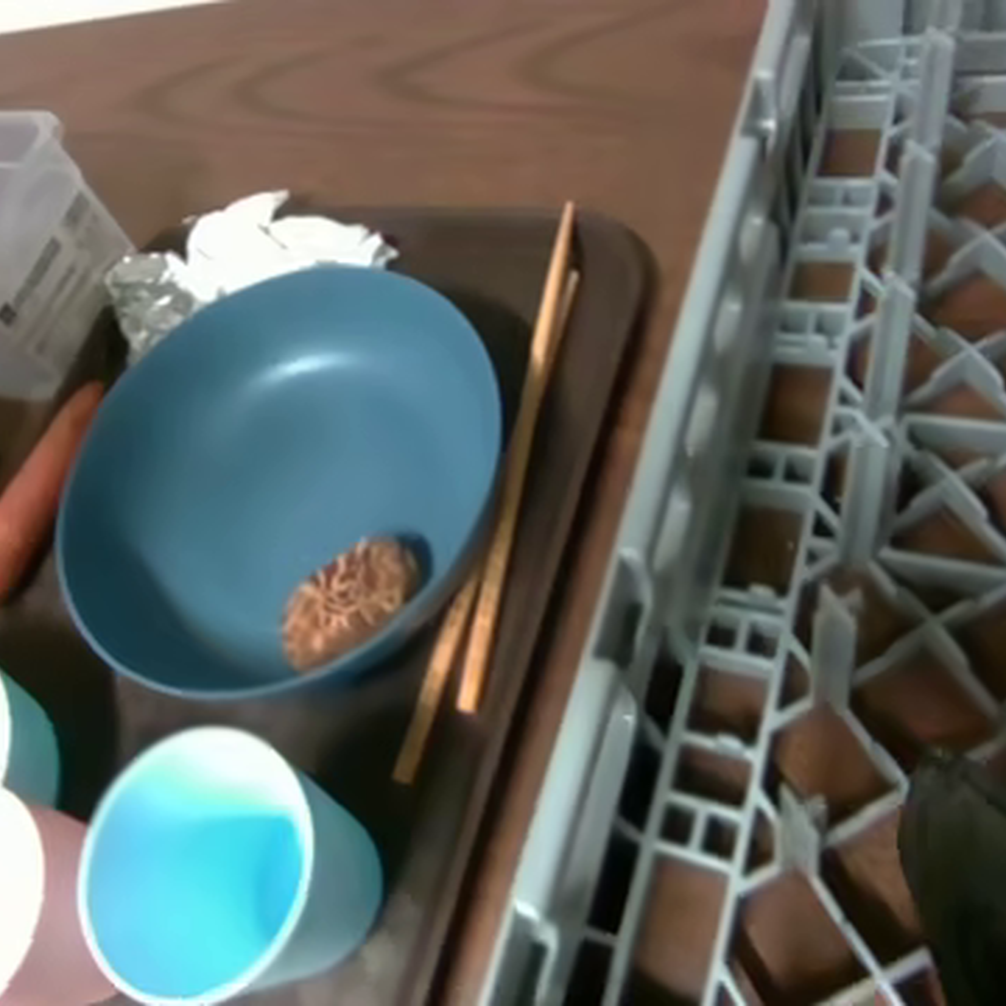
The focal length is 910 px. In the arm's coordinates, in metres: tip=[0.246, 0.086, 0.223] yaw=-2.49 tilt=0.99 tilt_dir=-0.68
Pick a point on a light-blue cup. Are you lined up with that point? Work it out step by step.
Light-blue cup: pixel (230, 876)
Where the gripper would land if lowered straight down: (692, 958)
Gap right in the image: about -0.156 m
Gap up in the image: about 0.027 m
Image right, in the arm's axes = (cos(yaw), sin(yaw)) = (cos(-2.49), sin(-2.49)) = (-0.795, -0.606)
Image up, in the arm's axes = (-sin(yaw), cos(yaw)) = (0.606, -0.795)
Move = gap right * image right + gap up * image up = -0.156 * (-0.795, -0.606) + 0.027 * (0.606, -0.795) = (0.140, 0.073) m
New position = tip + move = (0.246, 0.086) + (0.140, 0.073) = (0.386, 0.159) m
Distance to move = sqrt(0.140^2 + 0.073^2) = 0.158 m
Lined up (within 0.02 m)? 0.158 >= 0.02, so no
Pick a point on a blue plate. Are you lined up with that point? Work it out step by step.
Blue plate: pixel (292, 437)
Where the gripper would land if lowered straight down: (692, 958)
Gap right in the image: about -0.157 m
Gap up in the image: about 0.224 m
Image right, in the arm's axes = (cos(yaw), sin(yaw)) = (cos(-2.49), sin(-2.49)) = (-0.795, -0.606)
Image up, in the arm's axes = (-sin(yaw), cos(yaw)) = (0.606, -0.795)
Move = gap right * image right + gap up * image up = -0.157 * (-0.795, -0.606) + 0.224 * (0.606, -0.795) = (0.261, -0.083) m
New position = tip + move = (0.246, 0.086) + (0.261, -0.083) = (0.507, 0.003) m
Distance to move = sqrt(0.261^2 + (-0.083)^2) = 0.274 m
Lined up (within 0.02 m)? 0.274 >= 0.02, so no
